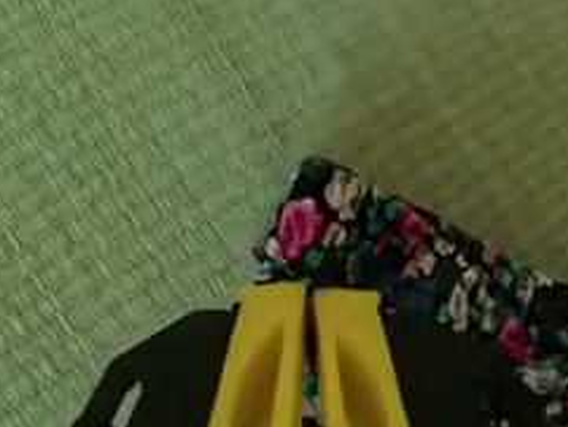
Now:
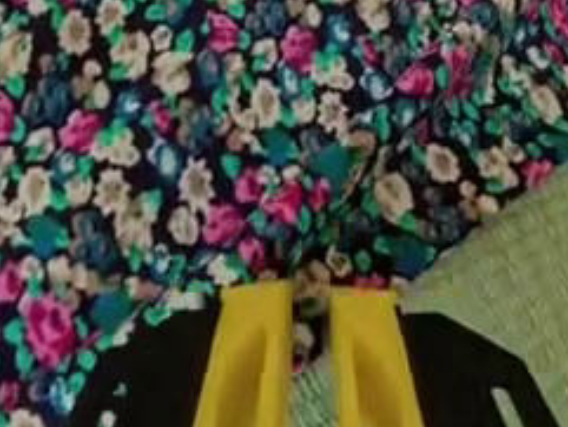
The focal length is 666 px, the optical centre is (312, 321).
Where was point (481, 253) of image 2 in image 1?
out of view
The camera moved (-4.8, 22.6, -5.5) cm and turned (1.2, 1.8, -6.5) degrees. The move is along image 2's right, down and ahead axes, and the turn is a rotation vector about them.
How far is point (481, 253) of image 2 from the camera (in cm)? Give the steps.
In image 1: out of view, so can't triangulate
Estimated depth ≈ 24.3 cm
